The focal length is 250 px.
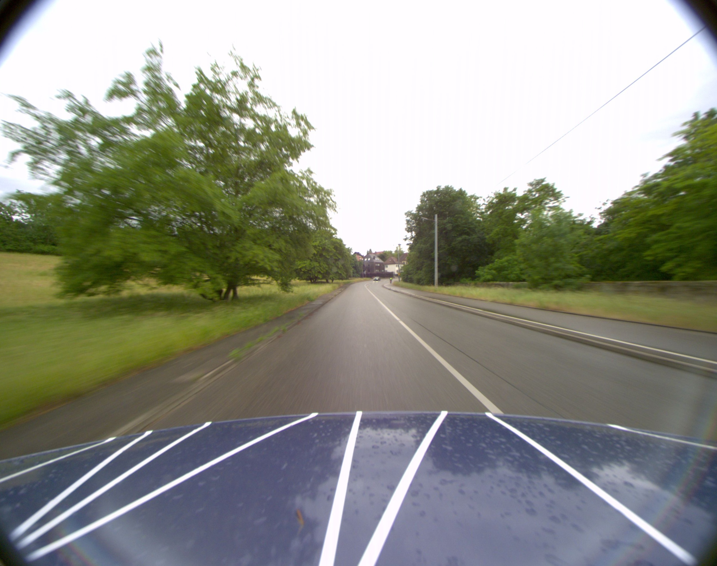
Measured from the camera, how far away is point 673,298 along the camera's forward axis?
34.6 ft

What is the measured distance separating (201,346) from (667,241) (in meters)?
27.5

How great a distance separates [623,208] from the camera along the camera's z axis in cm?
2187

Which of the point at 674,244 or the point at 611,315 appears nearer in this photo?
the point at 611,315

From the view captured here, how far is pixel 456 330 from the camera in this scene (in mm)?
8358

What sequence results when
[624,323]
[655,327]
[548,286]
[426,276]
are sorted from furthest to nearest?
[426,276], [548,286], [624,323], [655,327]

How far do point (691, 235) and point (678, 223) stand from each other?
0.88 m

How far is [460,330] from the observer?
831 cm

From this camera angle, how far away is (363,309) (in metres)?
15.0

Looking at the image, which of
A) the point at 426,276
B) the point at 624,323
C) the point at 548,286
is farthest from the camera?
the point at 426,276

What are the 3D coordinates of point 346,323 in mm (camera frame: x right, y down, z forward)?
(-537, 1521, 10082)

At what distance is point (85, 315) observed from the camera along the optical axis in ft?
37.2

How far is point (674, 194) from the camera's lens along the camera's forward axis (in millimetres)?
16167

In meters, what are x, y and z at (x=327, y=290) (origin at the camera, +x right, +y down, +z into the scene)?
(-3.74, 0.60, 29.46)

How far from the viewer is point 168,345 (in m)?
4.53

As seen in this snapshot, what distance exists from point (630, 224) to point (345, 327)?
83.0 feet

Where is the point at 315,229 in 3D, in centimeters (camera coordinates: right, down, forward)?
(-255, -326, 1455)

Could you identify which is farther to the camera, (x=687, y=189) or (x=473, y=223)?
(x=473, y=223)

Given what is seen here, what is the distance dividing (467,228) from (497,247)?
7.98 meters

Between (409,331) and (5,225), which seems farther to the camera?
(5,225)

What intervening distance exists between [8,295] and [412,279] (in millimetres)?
58443

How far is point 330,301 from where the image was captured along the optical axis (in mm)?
20078

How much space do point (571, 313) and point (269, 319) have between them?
39.8ft
